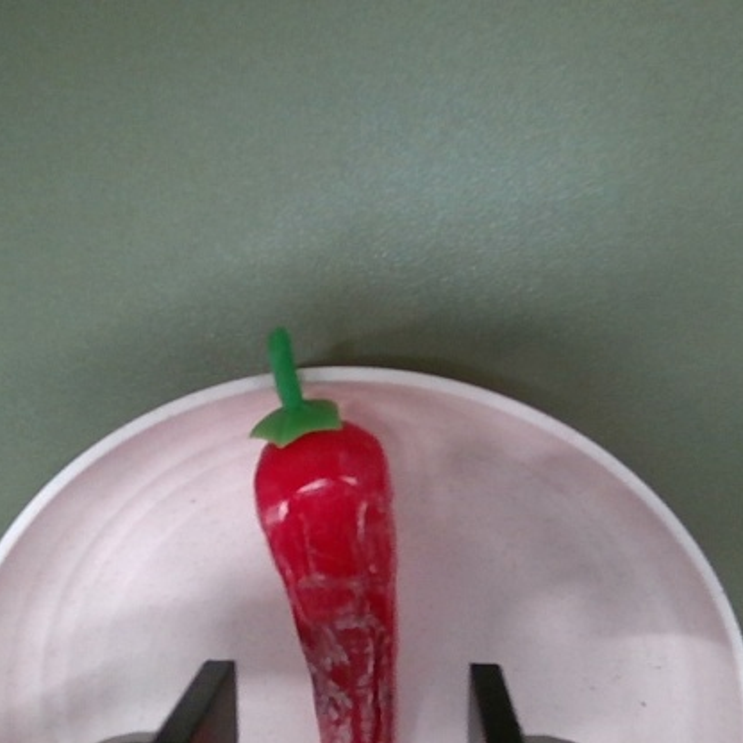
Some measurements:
For the fingers to line up with the pink plate seen at (550, 570), the hand should shift 5.0 cm right.
The end-effector-frame vertical offset from the gripper line to the chili pepper seen at (324, 495) comes out to 5.2 cm up.
For the arm to point straight at the pink plate seen at (550, 570), its up/down shift in the gripper's own frame is 2.7 cm up.
Looking down the gripper's axis, the fingertips are behind the pink plate seen at (550, 570) by 1.4 cm.
